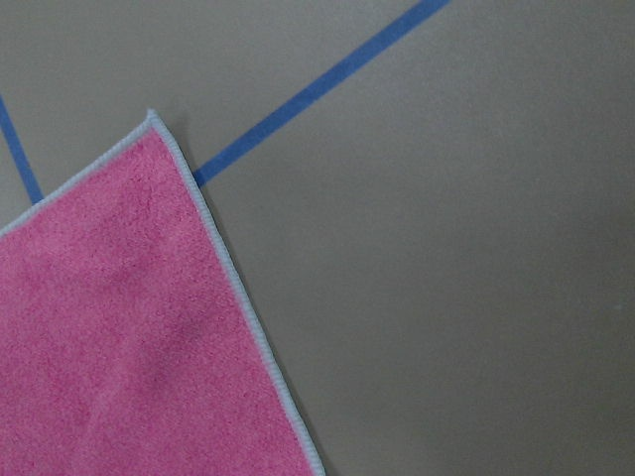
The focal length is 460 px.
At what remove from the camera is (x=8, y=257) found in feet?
0.979

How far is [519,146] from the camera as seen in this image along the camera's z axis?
0.206 meters

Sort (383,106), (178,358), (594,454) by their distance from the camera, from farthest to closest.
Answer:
(178,358) → (383,106) → (594,454)

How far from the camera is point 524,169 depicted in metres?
0.205

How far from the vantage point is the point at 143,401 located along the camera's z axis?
253 mm

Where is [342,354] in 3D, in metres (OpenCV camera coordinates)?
(0.012, 0.058, 0.225)

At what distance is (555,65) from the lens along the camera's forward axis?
0.204 meters

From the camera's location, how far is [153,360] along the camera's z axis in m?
0.252

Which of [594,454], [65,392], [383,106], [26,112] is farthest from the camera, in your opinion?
[26,112]

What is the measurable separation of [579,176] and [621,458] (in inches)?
4.63

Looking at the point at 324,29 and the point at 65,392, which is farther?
the point at 65,392

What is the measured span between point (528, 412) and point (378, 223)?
0.106 m

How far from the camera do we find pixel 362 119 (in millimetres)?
231

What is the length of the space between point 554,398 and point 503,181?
0.096 meters

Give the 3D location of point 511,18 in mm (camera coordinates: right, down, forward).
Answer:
(90, -101, 211)

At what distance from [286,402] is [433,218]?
0.116 metres

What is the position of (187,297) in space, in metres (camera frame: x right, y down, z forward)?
(-0.071, 0.034, 0.248)

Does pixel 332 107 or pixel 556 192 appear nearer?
pixel 556 192

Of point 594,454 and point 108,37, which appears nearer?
point 594,454

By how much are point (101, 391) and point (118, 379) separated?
0.016 m

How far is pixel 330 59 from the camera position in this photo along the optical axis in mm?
239

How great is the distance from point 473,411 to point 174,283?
0.540ft

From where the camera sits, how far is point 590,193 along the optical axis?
19.5 cm
